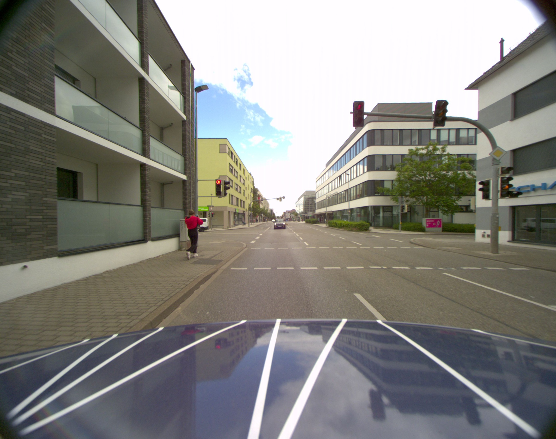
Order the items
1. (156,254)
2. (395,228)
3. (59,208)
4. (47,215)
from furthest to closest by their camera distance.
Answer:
(395,228) → (156,254) → (59,208) → (47,215)

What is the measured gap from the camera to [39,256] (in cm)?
376

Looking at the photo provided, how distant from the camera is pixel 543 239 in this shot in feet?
31.1

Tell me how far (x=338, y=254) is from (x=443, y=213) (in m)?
21.6

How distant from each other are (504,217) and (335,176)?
123 feet

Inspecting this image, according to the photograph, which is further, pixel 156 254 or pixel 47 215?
pixel 156 254

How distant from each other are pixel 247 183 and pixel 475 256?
170 ft

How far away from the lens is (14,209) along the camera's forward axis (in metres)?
3.41

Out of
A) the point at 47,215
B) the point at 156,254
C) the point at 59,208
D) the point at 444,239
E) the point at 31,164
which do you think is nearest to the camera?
the point at 31,164

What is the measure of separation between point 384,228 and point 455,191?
8.95 m

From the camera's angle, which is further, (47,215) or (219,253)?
(219,253)

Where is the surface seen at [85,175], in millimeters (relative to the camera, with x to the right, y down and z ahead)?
(-6324, -1519, 6369)

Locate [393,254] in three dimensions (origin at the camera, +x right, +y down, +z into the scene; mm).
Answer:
(5605, 1601, 9595)

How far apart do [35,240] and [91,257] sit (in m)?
1.17

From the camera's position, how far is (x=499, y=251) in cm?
987

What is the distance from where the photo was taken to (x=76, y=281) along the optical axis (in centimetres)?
445

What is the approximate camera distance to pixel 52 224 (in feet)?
13.2

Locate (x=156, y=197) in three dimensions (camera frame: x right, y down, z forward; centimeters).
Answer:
(-622, -121, 987)

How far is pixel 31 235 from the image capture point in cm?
364

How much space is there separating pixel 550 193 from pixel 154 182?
17216 millimetres

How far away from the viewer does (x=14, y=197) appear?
3401mm

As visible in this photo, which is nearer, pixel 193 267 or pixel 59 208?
pixel 59 208

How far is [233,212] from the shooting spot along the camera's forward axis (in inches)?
1549
